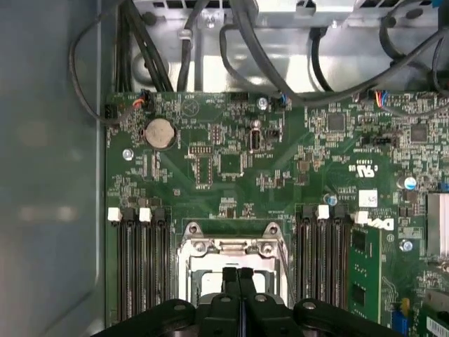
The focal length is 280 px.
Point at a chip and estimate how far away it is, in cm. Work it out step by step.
Pixel: (418, 136)
Endpoints: (418, 124), (418, 142)
Apparent span = 142 - 124 = 18 px
Real span ~ 1.2 cm
Depth = focal length * real span / apparent span = 280 * 1.2 / 18 = 18.7 cm
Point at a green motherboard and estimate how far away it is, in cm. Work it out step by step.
Pixel: (320, 193)
Endpoints: (107, 214), (443, 214)
Apparent span = 443 - 107 = 336 px
Real span ~ 21.7 cm
Depth = focal length * real span / apparent span = 280 * 21.7 / 336 = 18.1 cm
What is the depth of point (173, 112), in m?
0.196
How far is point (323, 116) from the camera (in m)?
0.194
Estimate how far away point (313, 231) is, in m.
0.190
